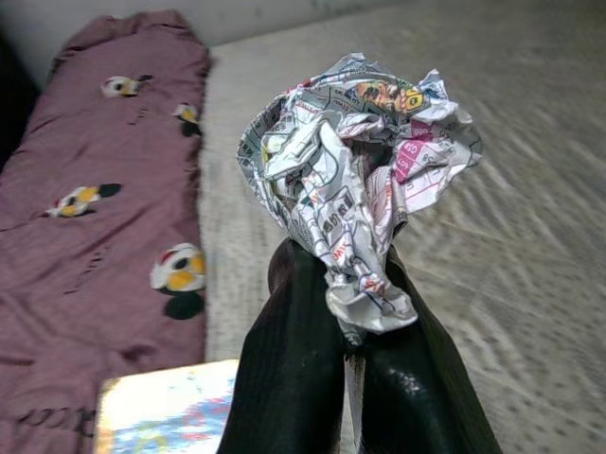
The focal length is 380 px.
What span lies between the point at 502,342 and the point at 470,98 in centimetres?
53.8

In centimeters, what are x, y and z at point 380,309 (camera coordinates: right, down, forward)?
(1.2, 1.4, 6.1)

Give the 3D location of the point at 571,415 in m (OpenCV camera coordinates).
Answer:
(0.253, 0.181, 0.365)

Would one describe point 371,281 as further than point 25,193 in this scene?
No

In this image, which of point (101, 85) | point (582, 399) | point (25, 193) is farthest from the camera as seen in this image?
point (101, 85)

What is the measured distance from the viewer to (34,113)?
0.998 m

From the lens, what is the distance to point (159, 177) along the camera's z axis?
73.0 centimetres

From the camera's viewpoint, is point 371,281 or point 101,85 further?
point 101,85

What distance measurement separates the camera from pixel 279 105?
3.45 inches

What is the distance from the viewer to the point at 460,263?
504 mm

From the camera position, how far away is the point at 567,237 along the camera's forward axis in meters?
0.503

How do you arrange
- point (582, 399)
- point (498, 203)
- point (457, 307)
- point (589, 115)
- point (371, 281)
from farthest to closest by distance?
point (589, 115)
point (498, 203)
point (457, 307)
point (582, 399)
point (371, 281)

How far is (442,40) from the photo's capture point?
3.231ft

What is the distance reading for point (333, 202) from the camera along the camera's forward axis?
0.227 feet

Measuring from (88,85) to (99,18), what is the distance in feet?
0.884

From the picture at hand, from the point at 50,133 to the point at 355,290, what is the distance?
1091 mm

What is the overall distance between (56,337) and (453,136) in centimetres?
57.1

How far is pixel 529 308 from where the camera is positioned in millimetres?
444

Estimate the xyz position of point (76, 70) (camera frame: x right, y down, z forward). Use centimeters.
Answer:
(-63.2, -42.8, 107.2)

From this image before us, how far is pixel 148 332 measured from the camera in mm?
486

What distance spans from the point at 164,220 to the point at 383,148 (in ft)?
1.972

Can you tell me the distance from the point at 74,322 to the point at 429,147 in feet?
1.881

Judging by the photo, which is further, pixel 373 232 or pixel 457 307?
pixel 457 307
